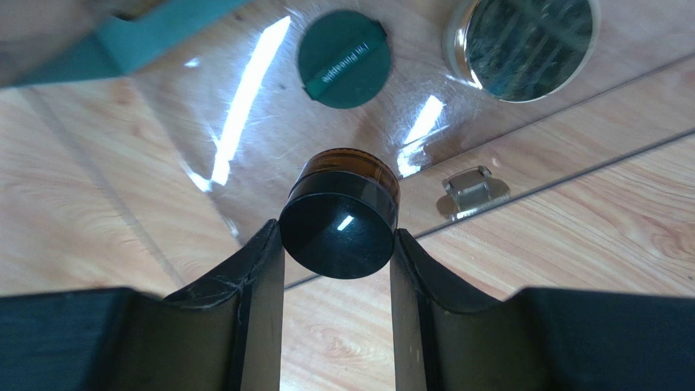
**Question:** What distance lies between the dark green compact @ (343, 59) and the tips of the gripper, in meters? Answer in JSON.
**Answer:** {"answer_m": 0.099}

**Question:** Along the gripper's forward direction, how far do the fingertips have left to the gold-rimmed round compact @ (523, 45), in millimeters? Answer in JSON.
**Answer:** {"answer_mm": 63}

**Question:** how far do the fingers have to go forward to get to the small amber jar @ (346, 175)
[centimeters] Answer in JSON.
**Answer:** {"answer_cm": 0.6}

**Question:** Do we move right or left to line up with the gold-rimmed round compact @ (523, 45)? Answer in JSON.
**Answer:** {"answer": "right"}

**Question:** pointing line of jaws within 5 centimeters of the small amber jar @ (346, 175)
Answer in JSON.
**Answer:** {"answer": true}

